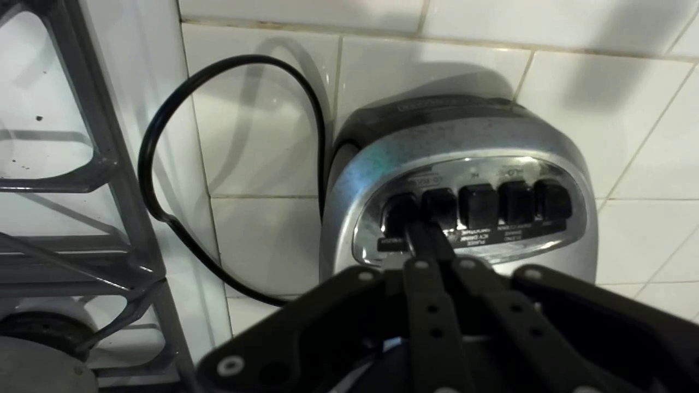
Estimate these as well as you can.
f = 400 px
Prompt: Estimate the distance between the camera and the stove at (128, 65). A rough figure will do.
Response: 8 inches

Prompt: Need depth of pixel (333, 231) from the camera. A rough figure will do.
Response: 8 inches

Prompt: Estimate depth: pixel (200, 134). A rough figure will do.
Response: 9 inches

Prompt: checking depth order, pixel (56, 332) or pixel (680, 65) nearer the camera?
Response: pixel (680, 65)

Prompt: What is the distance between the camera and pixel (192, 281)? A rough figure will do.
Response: 13 inches

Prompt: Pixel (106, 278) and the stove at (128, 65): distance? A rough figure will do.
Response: 6 inches

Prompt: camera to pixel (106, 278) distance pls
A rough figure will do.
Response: 11 inches

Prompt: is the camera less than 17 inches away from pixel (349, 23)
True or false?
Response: true

